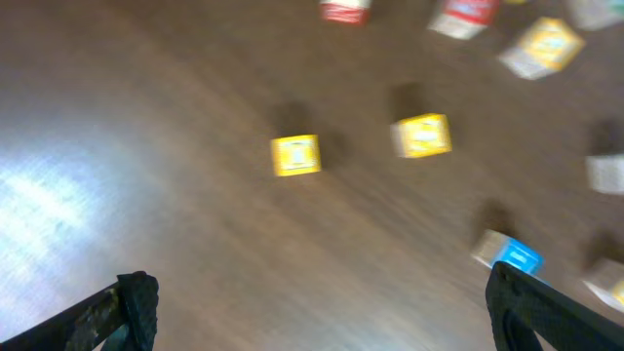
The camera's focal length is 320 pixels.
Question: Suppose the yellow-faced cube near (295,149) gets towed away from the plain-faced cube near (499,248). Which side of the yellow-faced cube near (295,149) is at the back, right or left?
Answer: Right.

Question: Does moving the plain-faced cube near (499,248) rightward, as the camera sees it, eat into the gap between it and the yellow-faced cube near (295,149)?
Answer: No.

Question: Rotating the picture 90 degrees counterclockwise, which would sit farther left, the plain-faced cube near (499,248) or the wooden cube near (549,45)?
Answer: The wooden cube.

